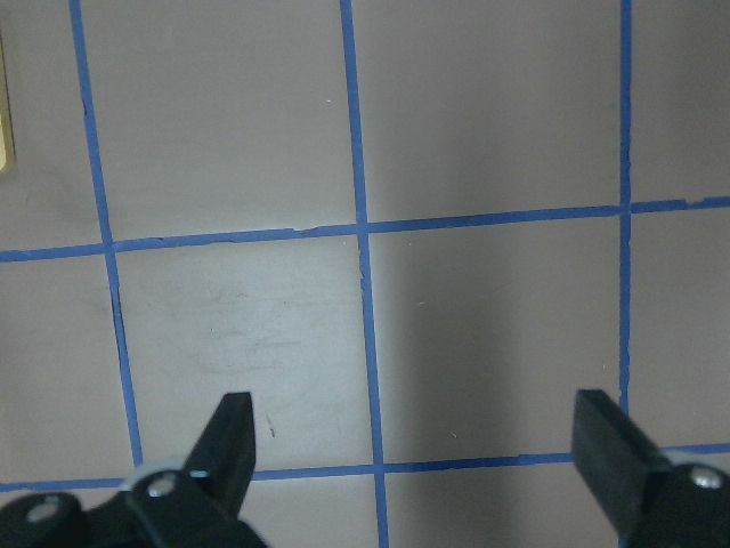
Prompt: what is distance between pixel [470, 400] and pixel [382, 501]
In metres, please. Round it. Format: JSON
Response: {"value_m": 0.14}

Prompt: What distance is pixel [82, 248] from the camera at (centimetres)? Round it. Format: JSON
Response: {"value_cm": 51}

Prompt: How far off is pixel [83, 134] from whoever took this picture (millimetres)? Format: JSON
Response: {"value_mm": 496}

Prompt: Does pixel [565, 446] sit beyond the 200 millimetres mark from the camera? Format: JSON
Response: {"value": true}

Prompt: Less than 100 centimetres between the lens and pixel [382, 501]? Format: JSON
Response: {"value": true}

